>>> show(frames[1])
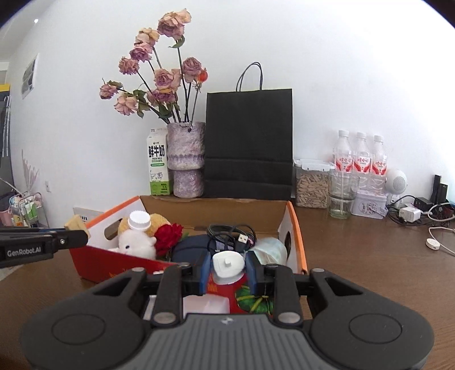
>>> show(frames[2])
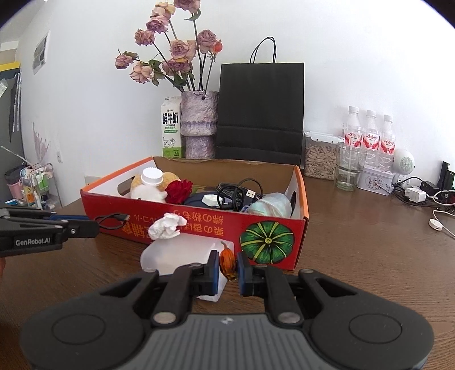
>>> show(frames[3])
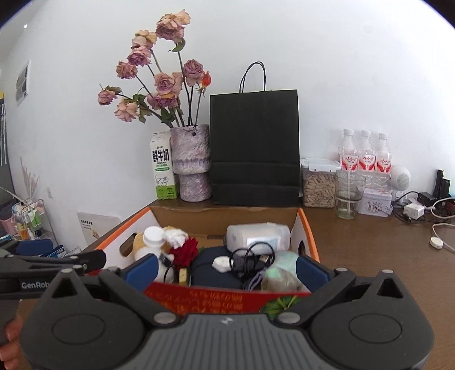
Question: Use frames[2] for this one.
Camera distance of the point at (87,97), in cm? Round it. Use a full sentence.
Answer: The point at (87,97) sits 89 cm from the camera.

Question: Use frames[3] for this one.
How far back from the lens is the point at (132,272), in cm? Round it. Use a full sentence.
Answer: Relative to the camera, the point at (132,272) sits at a depth of 10 cm.

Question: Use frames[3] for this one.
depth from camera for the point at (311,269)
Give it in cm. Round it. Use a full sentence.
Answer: The point at (311,269) lies at roughly 11 cm from the camera.

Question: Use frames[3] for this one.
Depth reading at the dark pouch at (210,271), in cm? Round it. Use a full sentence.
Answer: The camera is separated from the dark pouch at (210,271) by 29 cm.

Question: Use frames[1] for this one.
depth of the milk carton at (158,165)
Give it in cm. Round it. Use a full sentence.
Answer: The distance from the camera to the milk carton at (158,165) is 69 cm.

